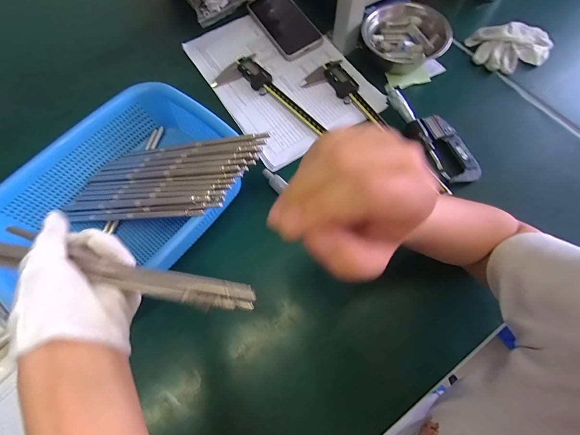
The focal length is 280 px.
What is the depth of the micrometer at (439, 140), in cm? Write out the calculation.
Opposite edges: (388, 84), (468, 183)
Real span: about 18.8 cm
Span in the image = sqrt((468 - 388)^2 + (183 - 84)^2) = 127 px
Distance = focal length * real span / span in the image = 280 * 18.8 / 127 = 41.4 cm
